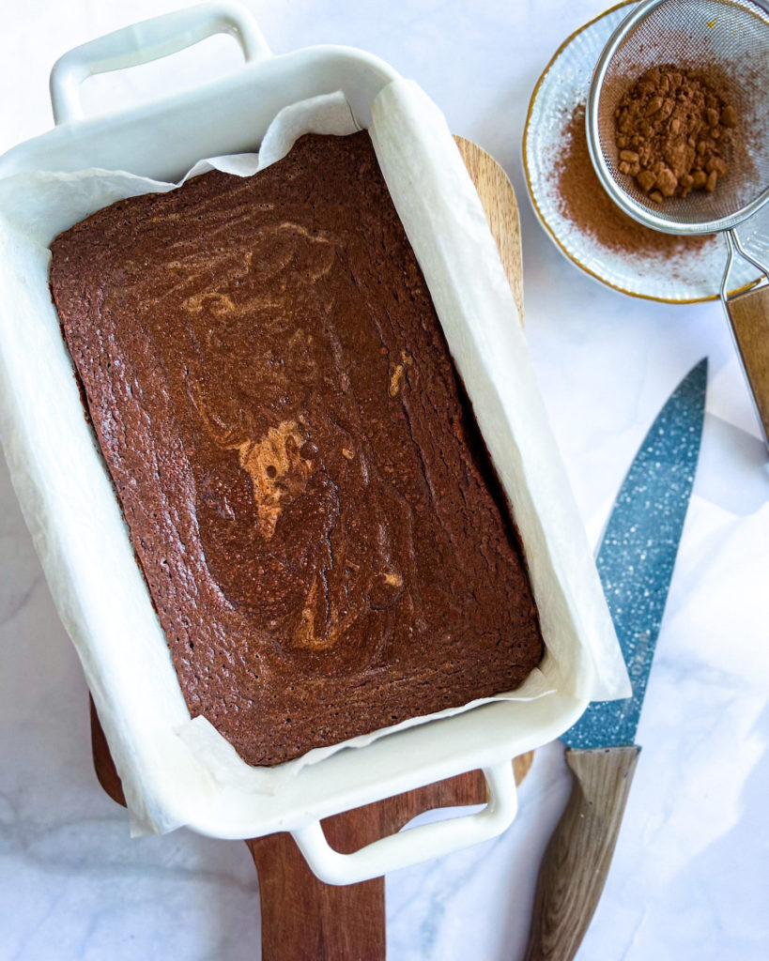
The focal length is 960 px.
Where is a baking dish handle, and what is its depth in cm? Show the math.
Pixel: (412, 838)
Endpoints: (313, 869), (516, 803)
Size in the image = √((516 - 313)² + (869 - 803)²) = 213 px
Real size ≈ 8.8 cm
Distance = focal length · real size / size in the image = 960 · 8.8 / 213 = 39.7 cm
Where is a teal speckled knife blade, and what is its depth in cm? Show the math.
Pixel: (645, 554)
Endpoints: (602, 747), (705, 358)
Size in the image = √((705 - 602)² + (747 - 358)²) = 402 px
Real size ≈ 20.9 cm
Distance = focal length · real size / size in the image = 960 · 20.9 / 402 = 49.9 cm
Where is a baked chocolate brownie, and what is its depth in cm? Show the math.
Pixel: (295, 454)
Endpoints: (194, 181), (392, 724)
Size in the image = √((392 - 194)² + (724 - 181)²) = 578 px
Real size ≈ 26.7 cm
Distance = focal length · real size / size in the image = 960 · 26.7 / 578 = 44.3 cm
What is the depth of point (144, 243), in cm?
44.2
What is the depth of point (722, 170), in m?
0.475
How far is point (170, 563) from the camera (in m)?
0.442
